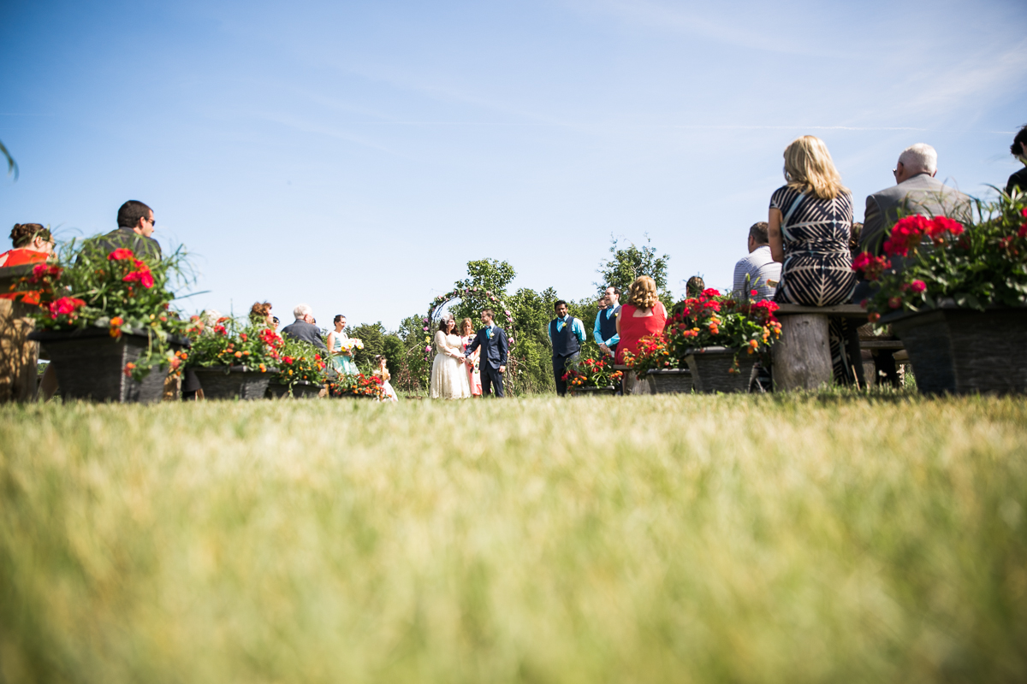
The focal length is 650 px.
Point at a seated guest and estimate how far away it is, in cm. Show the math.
Position in the image: (815, 242)
Opposite edges: (798, 138), (839, 381)
Size in the image = √((839 − 798)² + (381 − 138)²) = 246 px
Actual size ≈ 137.0 cm
Depth = focal length × actual size / size in the image = 650 × 137.0 / 246 = 362.0 cm
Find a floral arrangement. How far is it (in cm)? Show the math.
Position in the image: (112, 297)
Opposite edges: (32, 271), (186, 324)
Size in the image = √((186 − 32)² + (324 − 271)²) = 163 px
Actual size ≈ 75.7 cm
Depth = focal length × actual size / size in the image = 650 × 75.7 / 163 = 301.9 cm
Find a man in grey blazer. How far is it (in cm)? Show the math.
Position in the image: (910, 197)
Opposite edges: (859, 238), (936, 173)
Size in the image = √((936 − 859)² + (238 − 173)²) = 101 px
Actual size ≈ 52.1 cm
Depth = focal length × actual size / size in the image = 650 × 52.1 / 101 = 335.3 cm
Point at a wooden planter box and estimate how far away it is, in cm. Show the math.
Position in the image: (101, 365)
Opposite edges: (29, 337), (163, 384)
Size in the image = √((163 − 29)² + (384 − 337)²) = 142 px
Actual size ≈ 66.6 cm
Depth = focal length × actual size / size in the image = 650 × 66.6 / 142 = 304.9 cm
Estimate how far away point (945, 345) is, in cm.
261.9
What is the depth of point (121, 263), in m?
3.055
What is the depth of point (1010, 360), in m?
2.544
